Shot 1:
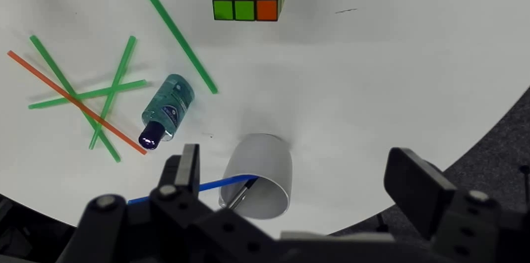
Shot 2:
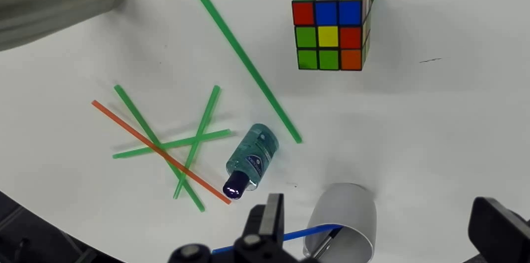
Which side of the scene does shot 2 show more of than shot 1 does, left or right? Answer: Left
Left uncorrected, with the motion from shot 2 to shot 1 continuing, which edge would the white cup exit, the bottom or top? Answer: Top
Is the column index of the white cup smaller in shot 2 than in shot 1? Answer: No
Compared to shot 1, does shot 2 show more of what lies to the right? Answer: No
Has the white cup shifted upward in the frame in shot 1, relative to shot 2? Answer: Yes
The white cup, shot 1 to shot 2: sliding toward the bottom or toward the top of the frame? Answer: Toward the bottom
